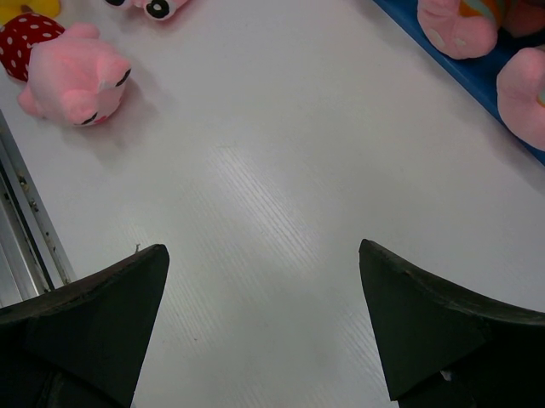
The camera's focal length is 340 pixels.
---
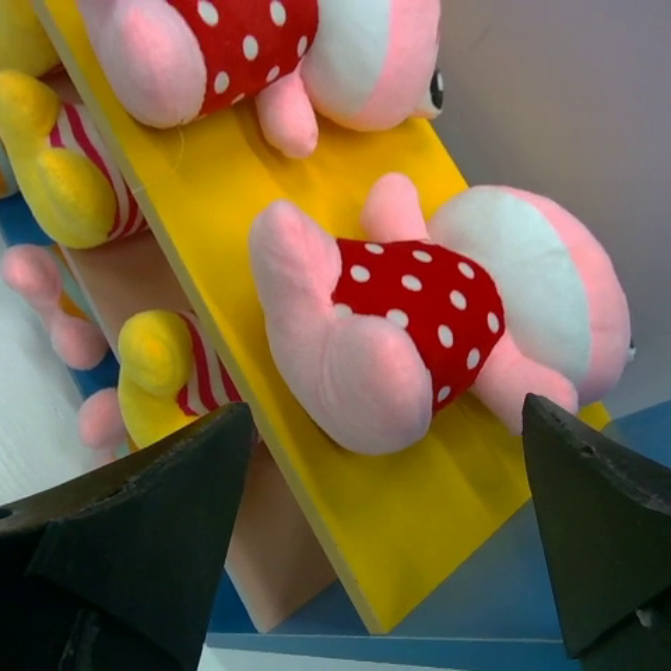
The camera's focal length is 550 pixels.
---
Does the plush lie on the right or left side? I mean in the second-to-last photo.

left

